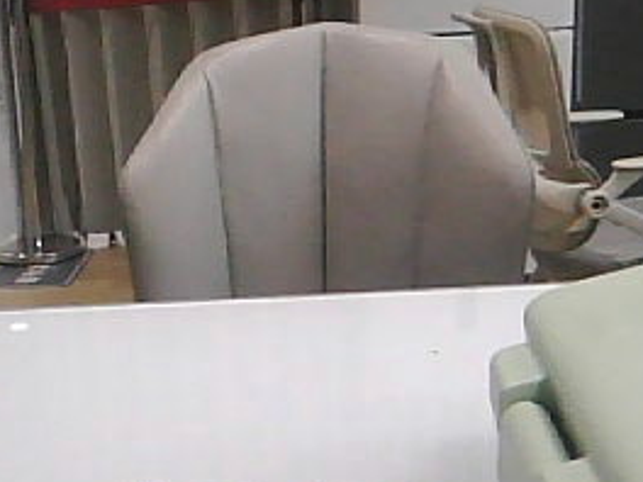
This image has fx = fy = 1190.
the spot at (505, 157) to the spot at (405, 234) dist (m) = 0.17
the spot at (405, 234) camera range (m) = 1.49
the spot at (274, 118) depth (m) = 1.50
the spot at (612, 419)-the spot at (383, 139) closer to camera = spot at (612, 419)
the spot at (505, 157) depth value (m) = 1.40
the spot at (288, 57) camera distance (m) = 1.51
estimated depth of the spot at (159, 256) (m) = 1.43
